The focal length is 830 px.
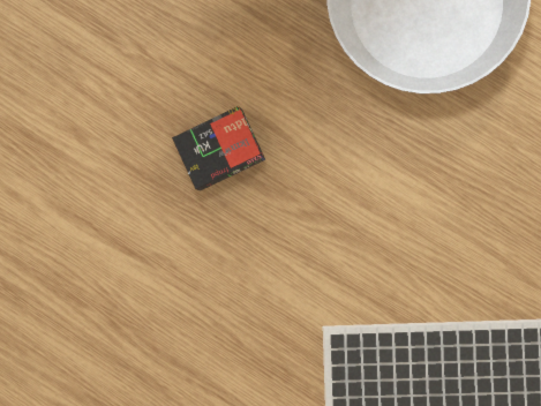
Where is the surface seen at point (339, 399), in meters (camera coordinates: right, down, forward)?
(0.082, 0.233, 0.979)

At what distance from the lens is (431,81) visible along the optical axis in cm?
98.9

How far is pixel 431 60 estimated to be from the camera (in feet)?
3.29

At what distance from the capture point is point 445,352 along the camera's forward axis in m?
0.96

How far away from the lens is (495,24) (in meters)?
0.99

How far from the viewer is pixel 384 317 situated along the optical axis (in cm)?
99.4

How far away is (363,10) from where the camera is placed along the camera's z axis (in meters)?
1.02

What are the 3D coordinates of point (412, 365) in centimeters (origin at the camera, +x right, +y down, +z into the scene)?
(16.7, 19.1, 96.9)

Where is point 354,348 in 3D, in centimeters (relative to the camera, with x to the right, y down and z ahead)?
(10.0, 17.4, 98.3)

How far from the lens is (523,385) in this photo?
3.113ft

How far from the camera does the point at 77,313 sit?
1.05 m

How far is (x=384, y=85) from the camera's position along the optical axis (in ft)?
3.32
